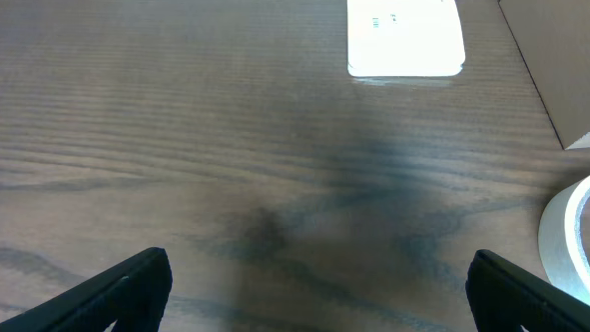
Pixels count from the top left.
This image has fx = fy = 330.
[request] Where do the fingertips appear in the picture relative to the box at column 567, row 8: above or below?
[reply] Below.
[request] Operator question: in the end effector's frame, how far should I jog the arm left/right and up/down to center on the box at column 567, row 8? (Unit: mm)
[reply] Right by 145 millimetres, up by 65 millimetres.
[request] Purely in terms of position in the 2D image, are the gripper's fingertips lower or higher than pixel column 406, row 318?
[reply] Higher.
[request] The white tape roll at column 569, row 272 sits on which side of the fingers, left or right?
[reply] Right.
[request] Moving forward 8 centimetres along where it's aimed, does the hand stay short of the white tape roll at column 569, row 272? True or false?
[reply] False.
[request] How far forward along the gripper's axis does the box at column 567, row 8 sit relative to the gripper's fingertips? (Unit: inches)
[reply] 5.2 inches.
